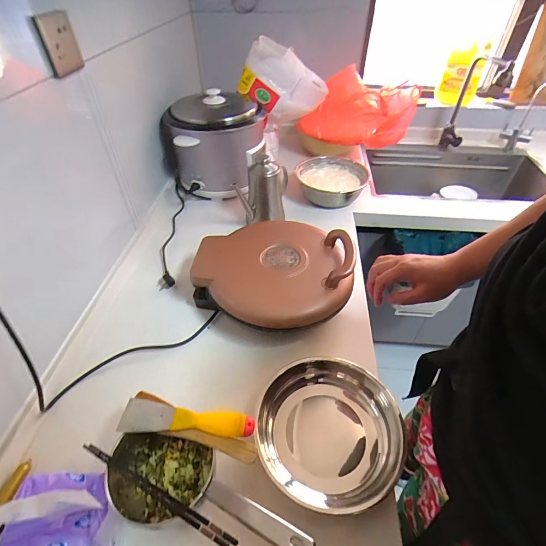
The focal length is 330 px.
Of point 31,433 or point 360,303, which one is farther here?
point 360,303

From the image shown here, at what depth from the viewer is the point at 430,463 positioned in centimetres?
42.9

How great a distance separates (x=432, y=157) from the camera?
1.396 metres

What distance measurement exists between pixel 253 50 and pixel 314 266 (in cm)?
74.9

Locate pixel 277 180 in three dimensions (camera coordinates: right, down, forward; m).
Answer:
(0.011, -0.253, 0.903)

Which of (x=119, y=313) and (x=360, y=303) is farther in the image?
(x=360, y=303)

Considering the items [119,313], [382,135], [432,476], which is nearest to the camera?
[432,476]

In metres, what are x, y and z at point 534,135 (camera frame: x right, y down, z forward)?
(1.074, -0.565, 1.345)

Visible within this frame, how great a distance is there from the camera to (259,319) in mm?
626

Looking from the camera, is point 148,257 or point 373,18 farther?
point 373,18

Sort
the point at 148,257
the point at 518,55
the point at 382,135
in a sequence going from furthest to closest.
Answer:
the point at 518,55 → the point at 382,135 → the point at 148,257

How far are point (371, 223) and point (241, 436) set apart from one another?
2.636 ft

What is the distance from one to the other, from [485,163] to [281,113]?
0.904 m

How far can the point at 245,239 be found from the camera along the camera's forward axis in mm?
766

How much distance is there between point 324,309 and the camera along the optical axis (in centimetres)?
63.7

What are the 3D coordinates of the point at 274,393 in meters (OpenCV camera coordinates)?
(0.002, 0.211, 0.572)

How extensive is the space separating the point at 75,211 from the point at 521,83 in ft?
5.621

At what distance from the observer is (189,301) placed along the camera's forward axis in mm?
777

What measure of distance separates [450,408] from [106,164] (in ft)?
2.941

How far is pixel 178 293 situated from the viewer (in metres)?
0.795

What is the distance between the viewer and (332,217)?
41.99 inches

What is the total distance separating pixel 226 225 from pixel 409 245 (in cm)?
60.3

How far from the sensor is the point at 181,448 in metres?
0.508
